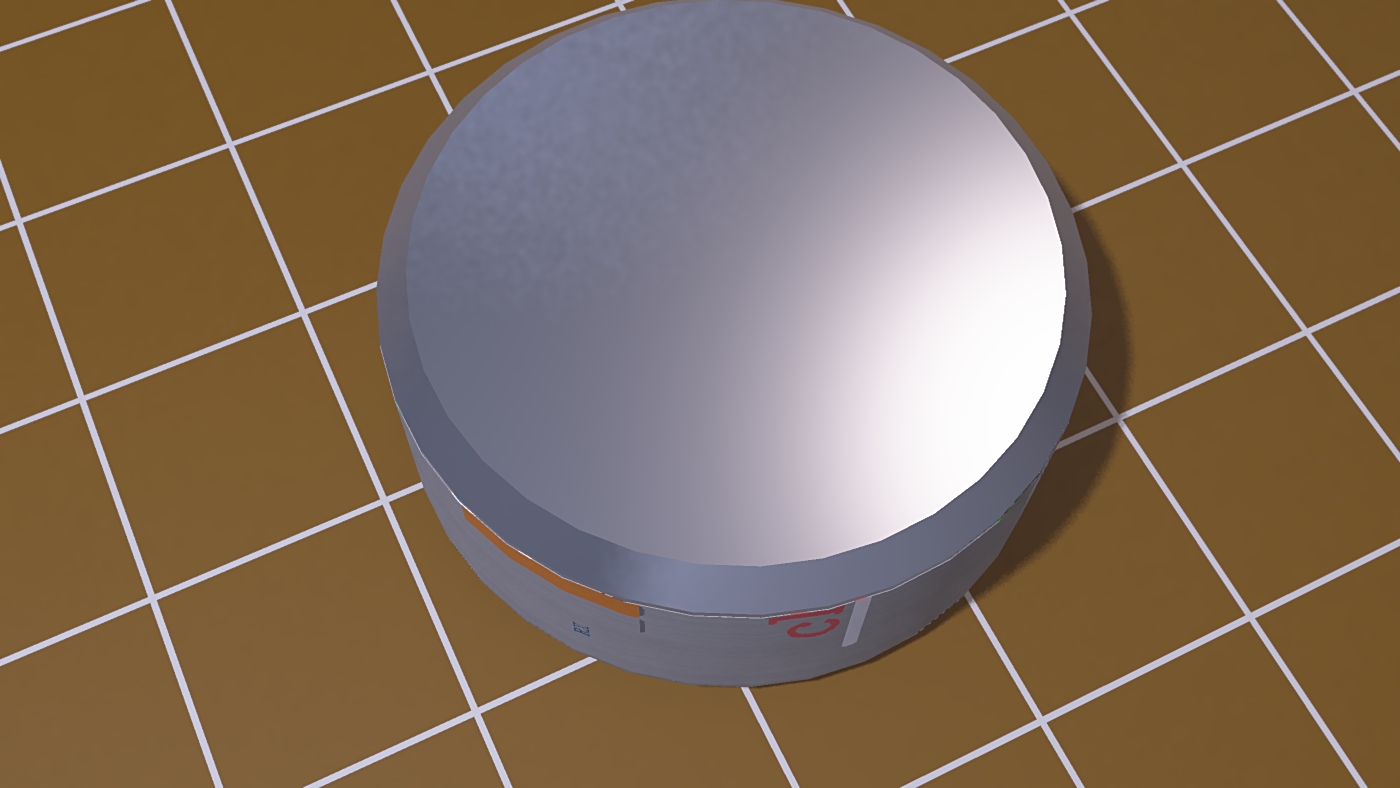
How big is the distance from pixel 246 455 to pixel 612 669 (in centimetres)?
5.7

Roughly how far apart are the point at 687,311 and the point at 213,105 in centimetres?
9.5

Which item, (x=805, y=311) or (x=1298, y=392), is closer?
(x=805, y=311)

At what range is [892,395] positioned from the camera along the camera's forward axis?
181 millimetres

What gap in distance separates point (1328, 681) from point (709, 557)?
0.284 feet

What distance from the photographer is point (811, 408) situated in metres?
0.180

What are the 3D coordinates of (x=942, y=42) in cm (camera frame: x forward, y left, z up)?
(24.8, -3.7, 5.4)

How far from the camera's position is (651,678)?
0.662ft

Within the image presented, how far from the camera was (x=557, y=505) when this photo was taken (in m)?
0.174

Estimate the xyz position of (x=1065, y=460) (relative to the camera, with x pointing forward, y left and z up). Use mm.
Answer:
(217, -49, -9)

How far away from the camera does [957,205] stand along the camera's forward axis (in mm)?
193

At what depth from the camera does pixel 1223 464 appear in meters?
0.217

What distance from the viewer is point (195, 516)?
0.690 ft

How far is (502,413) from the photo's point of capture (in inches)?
7.05

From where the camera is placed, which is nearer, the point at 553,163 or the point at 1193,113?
the point at 553,163

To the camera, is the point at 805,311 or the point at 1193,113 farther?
the point at 1193,113
